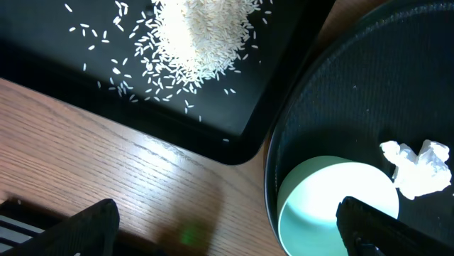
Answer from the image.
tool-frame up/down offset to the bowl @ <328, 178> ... down 8.9 cm
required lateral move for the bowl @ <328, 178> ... right
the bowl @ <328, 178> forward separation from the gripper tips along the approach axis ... 13.3 cm
